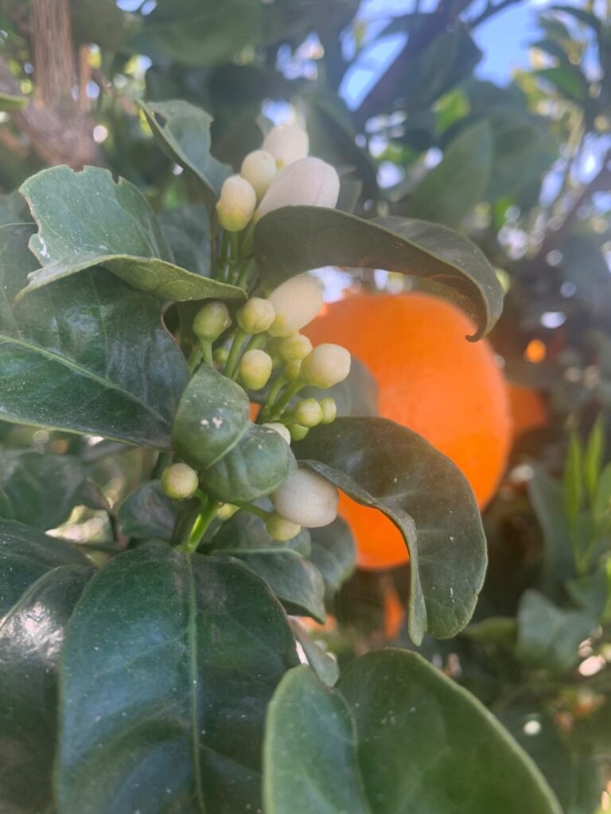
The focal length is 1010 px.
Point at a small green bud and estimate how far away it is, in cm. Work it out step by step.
Pixel: (235, 203)
Endpoints: (232, 231), (239, 176)
Size in the image = sqrt((239 - 232)^2 + (231 - 176)^2) = 55 px
Real size ≈ 1.1 cm
Depth = focal length * real size / size in the image = 1010 * 1.1 / 55 = 20.2 cm
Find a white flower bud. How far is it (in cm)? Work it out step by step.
Pixel: (302, 187)
Endpoints: (259, 204), (338, 176)
Size in the image = sqrt((338 - 259)^2 + (204 - 176)^2) = 84 px
Real size ≈ 1.7 cm
Depth = focal length * real size / size in the image = 1010 * 1.7 / 84 = 20.4 cm
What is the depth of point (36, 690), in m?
0.178
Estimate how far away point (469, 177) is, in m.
0.306
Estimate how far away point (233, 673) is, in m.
0.177
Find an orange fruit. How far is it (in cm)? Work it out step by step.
Pixel: (422, 396)
Endpoints: (408, 296), (408, 560)
Size in the image = 560 - 296 = 264 px
Real size ≈ 7.6 cm
Depth = focal length * real size / size in the image = 1010 * 7.6 / 264 = 29.1 cm
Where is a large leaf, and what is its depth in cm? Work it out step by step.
Pixel: (376, 250)
Endpoints: (257, 228), (496, 279)
Size in the image = sqrt((496 - 257)^2 + (279 - 228)^2) = 244 px
Real size ≈ 4.6 cm
Depth = focal length * real size / size in the image = 1010 * 4.6 / 244 = 19.0 cm
